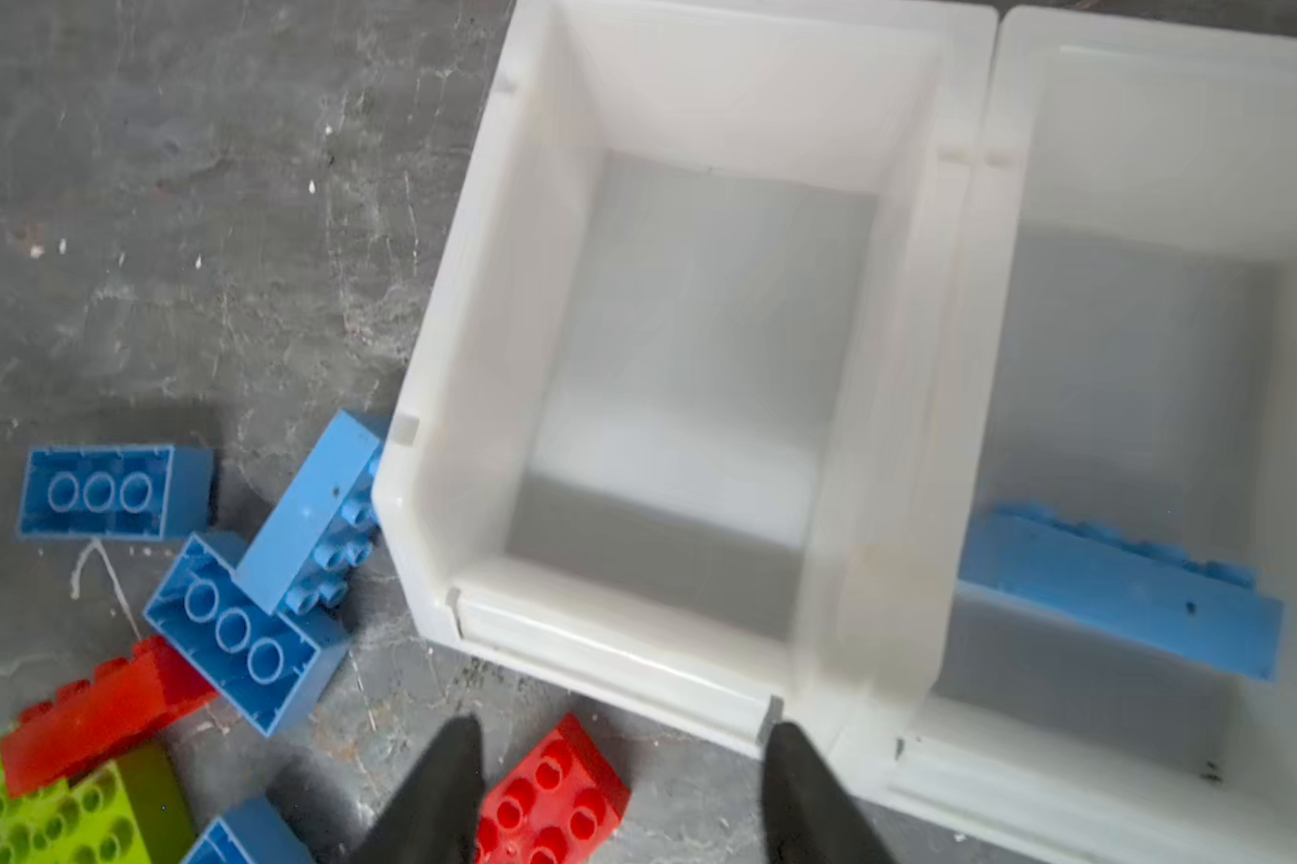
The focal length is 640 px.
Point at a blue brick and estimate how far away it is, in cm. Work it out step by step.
Position in the image: (1122, 593)
Edges: (1112, 638), (1141, 541)
Span in the image = √((1141 - 1112)² + (638 - 541)²) = 101 px
Physical span ≈ 2.4 cm
Distance from the camera = focal length · physical span / span in the image = 640 · 2.4 / 101 = 15.2 cm
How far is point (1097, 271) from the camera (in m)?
0.205
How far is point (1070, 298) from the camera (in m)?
0.205
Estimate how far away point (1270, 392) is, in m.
0.191
